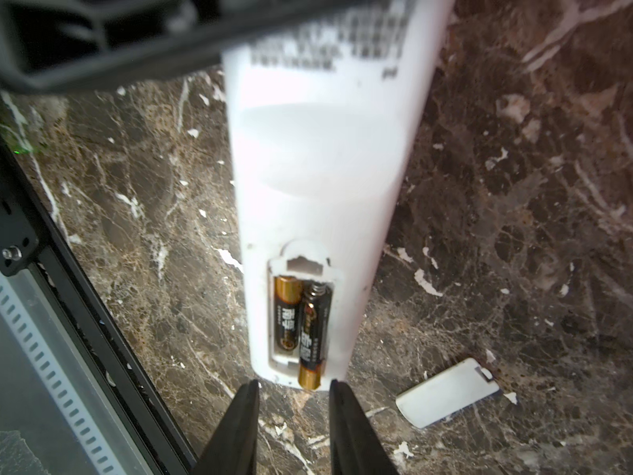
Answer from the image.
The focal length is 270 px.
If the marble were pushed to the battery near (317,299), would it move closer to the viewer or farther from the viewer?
closer
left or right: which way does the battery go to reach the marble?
right
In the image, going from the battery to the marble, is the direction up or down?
up
